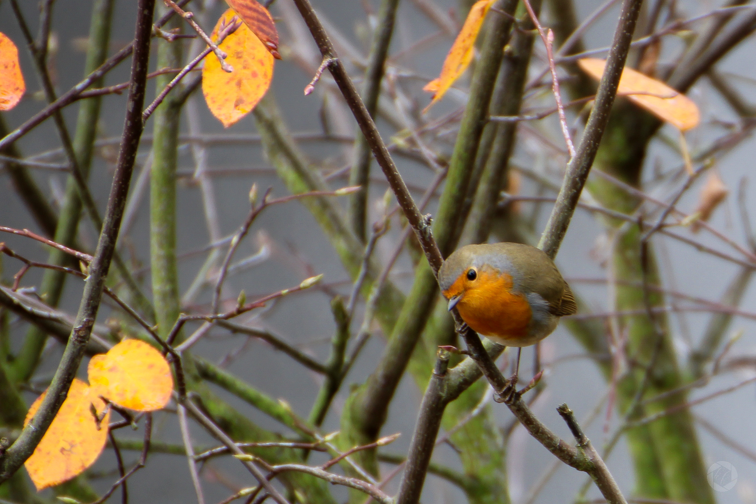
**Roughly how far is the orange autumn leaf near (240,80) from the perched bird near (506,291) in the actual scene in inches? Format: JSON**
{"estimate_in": 9.9}

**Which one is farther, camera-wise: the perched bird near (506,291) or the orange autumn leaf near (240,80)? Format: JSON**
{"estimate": "perched bird"}

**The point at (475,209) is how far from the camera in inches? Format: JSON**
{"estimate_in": 35.3}

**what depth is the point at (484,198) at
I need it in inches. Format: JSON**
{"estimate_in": 34.7}

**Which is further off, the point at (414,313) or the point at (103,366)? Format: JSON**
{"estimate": "point at (414,313)"}

